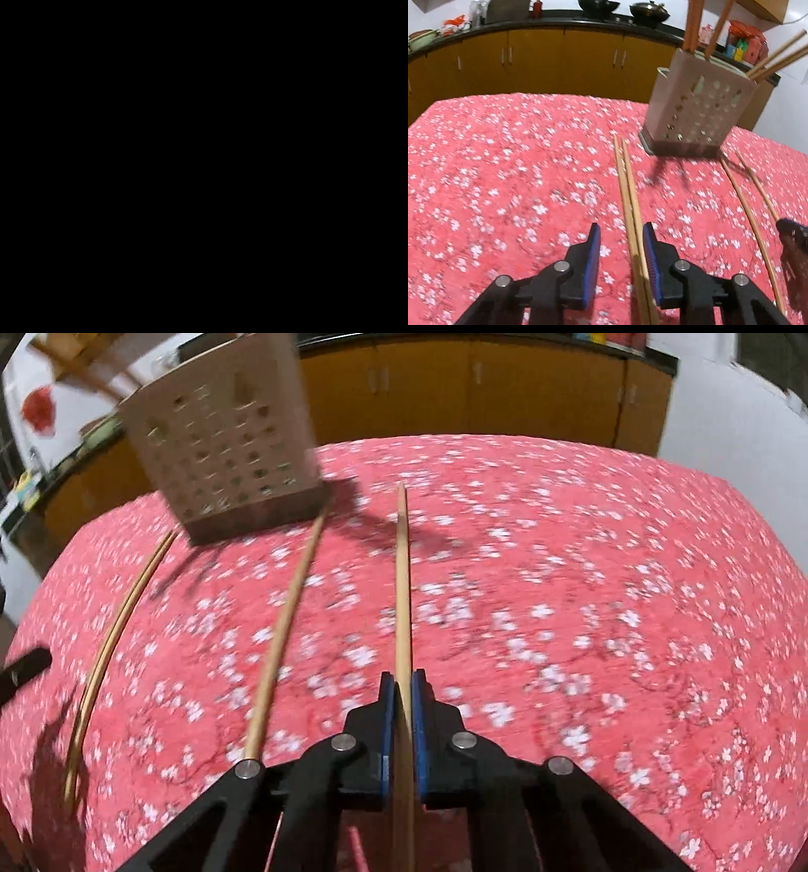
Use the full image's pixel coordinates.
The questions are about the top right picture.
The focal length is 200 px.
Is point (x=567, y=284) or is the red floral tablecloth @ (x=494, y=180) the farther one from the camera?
red floral tablecloth @ (x=494, y=180)
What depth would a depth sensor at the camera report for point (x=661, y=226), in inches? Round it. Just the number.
7
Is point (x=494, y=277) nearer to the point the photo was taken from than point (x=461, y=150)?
Yes.
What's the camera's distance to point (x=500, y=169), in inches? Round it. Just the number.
8
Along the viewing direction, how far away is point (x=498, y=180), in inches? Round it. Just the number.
7
